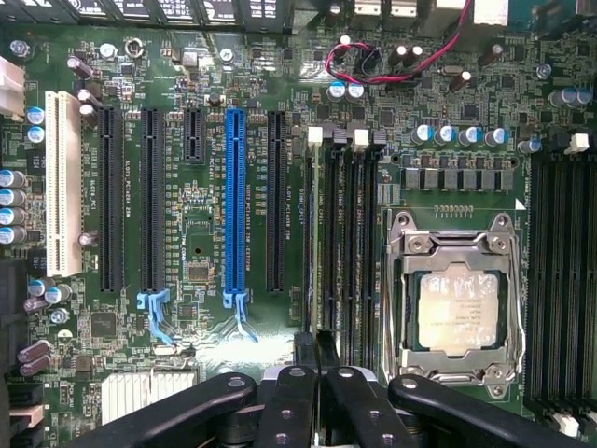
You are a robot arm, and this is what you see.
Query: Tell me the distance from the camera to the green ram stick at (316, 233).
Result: 185 millimetres.
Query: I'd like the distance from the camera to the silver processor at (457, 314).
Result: 192 millimetres.
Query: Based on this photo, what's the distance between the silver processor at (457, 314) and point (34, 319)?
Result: 216 millimetres.
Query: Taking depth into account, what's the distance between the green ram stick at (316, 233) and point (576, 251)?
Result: 146 millimetres.
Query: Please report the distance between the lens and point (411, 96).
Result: 194 millimetres.
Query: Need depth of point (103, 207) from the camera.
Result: 176 millimetres.
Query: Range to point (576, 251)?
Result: 201 millimetres.
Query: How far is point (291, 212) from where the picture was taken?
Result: 191 millimetres.
